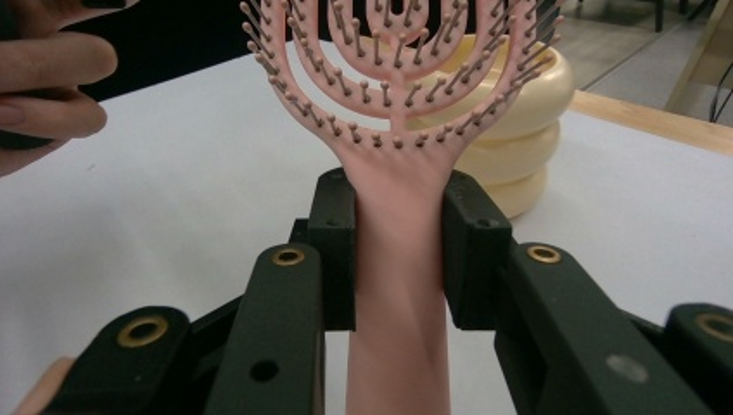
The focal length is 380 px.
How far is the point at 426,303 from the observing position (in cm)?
8.6

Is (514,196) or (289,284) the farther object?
(514,196)

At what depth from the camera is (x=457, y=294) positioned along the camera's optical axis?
82 millimetres

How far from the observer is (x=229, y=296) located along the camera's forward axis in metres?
0.223

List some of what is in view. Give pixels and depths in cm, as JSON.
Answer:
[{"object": "brush", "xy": [398, 85], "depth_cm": 8.1}]

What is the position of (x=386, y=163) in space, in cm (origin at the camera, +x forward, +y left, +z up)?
(8.2, -0.5, 1.0)

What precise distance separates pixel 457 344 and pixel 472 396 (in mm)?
26

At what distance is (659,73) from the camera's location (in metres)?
2.103

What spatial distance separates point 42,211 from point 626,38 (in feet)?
10.809

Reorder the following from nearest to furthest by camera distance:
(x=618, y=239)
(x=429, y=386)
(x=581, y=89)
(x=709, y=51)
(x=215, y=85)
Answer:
1. (x=429, y=386)
2. (x=618, y=239)
3. (x=215, y=85)
4. (x=709, y=51)
5. (x=581, y=89)

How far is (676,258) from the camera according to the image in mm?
225

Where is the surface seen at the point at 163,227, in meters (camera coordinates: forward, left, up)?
(0.274, 0.148, -0.015)

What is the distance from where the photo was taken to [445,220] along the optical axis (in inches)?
3.51

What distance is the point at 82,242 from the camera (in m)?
0.266

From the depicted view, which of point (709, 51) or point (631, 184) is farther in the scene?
point (709, 51)

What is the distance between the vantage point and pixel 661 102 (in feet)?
6.018

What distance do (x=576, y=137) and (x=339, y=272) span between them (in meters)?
0.333

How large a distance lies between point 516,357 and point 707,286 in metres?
0.213
